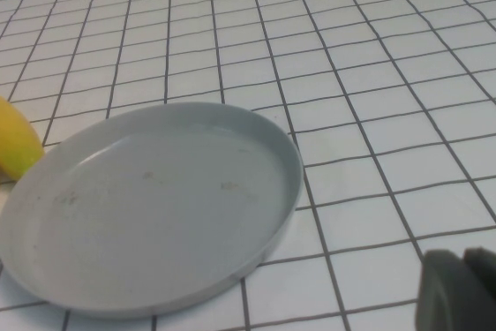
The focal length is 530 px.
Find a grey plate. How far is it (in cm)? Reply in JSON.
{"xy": [162, 203], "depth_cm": 34.9}
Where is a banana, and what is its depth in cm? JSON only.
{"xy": [9, 139], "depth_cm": 38.5}
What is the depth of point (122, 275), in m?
0.31
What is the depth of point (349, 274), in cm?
28.7
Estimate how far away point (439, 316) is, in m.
0.10
